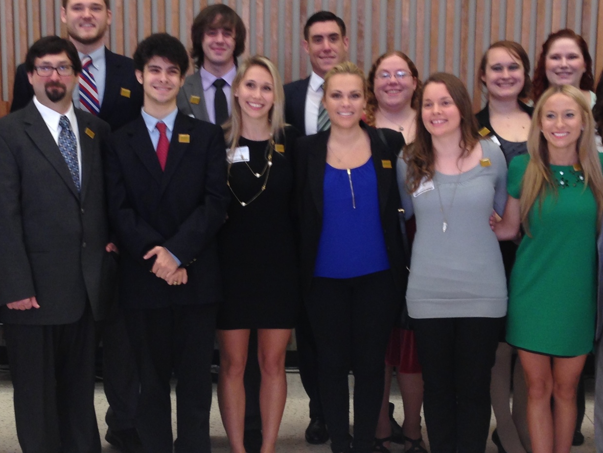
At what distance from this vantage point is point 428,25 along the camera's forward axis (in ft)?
17.8

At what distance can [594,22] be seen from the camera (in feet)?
17.7

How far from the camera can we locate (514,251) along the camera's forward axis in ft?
12.1

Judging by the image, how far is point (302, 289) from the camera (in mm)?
3538

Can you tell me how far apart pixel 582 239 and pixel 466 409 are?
745mm

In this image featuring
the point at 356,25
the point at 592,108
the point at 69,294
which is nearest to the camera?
the point at 69,294

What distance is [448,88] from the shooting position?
11.2ft

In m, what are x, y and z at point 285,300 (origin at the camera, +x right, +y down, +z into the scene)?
(-0.06, 0.28, 3.51)

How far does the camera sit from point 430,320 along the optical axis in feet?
11.2

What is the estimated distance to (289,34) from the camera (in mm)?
5429

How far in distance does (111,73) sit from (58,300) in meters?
1.09

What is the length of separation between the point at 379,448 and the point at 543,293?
1.06 m

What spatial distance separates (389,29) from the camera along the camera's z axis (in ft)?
17.6

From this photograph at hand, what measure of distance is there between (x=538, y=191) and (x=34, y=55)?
1.88m

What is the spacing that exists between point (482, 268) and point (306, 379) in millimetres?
1131

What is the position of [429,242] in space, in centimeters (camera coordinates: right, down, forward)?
(47, 6, 344)

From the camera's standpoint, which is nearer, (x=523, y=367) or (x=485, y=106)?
(x=523, y=367)

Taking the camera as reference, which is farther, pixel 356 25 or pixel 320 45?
pixel 356 25

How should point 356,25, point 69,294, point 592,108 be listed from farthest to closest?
point 356,25 → point 592,108 → point 69,294

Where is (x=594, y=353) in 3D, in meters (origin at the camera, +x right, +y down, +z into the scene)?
(1.32, 0.57, 4.25)

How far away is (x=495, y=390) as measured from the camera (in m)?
3.90

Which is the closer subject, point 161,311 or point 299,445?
point 161,311

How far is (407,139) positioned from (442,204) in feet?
1.47
